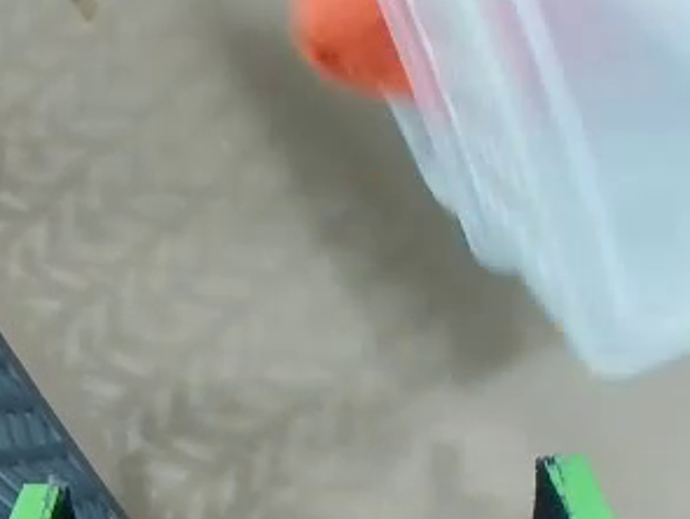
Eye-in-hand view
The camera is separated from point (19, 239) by twenty-seven centimetres.
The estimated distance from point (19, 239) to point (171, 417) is eight centimetres.
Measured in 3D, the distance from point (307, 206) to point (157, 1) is nine centimetres.
